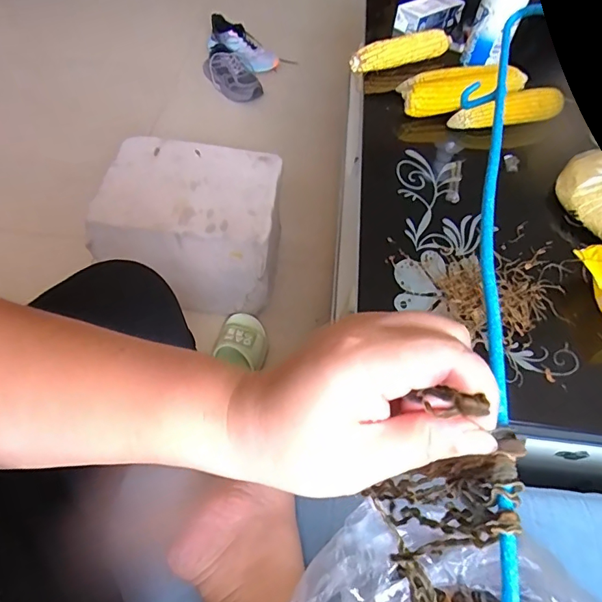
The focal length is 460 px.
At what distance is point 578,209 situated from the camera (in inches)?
23.19

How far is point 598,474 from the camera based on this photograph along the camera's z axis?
584 mm

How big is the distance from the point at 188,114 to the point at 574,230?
122.6 centimetres

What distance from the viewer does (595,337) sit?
50.3cm

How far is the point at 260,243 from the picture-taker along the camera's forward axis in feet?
2.779

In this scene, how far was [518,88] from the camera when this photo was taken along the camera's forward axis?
28.01 inches

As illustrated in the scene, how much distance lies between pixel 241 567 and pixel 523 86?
75.1cm

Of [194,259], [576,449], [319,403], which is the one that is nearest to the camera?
[319,403]

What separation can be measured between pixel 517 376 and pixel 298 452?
0.352 meters

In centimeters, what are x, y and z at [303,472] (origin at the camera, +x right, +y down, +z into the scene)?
(0.1, 6.9, 18.6)

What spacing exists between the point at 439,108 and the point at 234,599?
0.676 meters

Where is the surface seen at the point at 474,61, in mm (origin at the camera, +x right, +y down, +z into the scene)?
(282, -390, 755)

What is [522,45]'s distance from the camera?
714mm

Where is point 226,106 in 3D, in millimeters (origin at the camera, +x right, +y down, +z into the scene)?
(-242, -632, 1504)

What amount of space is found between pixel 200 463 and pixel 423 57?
0.813m

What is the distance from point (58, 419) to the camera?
0.728ft

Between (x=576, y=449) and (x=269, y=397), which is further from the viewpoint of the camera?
(x=576, y=449)

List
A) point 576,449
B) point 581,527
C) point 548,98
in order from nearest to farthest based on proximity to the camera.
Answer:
point 581,527 → point 576,449 → point 548,98

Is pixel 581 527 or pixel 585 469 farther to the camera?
pixel 585 469

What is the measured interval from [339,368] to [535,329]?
1.279ft

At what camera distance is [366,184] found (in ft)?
1.986

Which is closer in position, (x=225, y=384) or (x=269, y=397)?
(x=269, y=397)

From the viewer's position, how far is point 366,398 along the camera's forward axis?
0.569 feet
